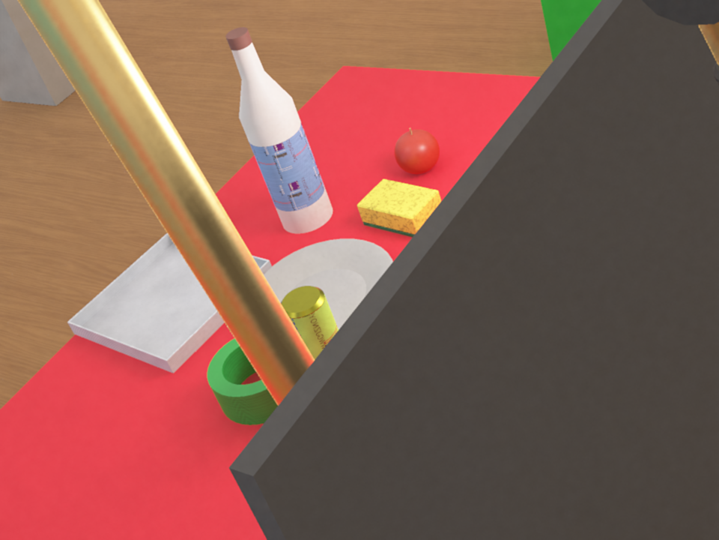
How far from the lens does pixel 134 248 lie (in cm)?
323.0

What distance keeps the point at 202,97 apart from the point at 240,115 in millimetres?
2460

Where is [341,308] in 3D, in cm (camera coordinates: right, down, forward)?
(-2.2, 4.9, 140.8)

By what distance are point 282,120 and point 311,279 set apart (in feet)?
0.70

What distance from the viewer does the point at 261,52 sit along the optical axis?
4027 millimetres

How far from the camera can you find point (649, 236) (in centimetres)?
113.3

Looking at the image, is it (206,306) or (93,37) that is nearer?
(93,37)

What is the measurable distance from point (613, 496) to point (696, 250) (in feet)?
0.99

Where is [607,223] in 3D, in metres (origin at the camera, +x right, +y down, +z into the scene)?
(0.233, -0.043, 1.039)

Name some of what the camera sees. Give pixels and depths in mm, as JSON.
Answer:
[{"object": "bottle", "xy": [278, 142], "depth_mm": 1481}, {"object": "sponge", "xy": [398, 207], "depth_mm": 1489}]

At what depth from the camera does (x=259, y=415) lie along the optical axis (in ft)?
4.20

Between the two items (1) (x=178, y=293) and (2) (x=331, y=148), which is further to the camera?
(2) (x=331, y=148)

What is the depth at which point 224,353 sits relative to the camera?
1.33 m

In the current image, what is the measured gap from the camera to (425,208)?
1480 millimetres

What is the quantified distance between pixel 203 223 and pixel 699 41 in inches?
22.94

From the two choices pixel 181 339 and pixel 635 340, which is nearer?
pixel 635 340

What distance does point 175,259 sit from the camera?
160.7 centimetres

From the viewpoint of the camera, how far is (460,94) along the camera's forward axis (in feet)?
5.73
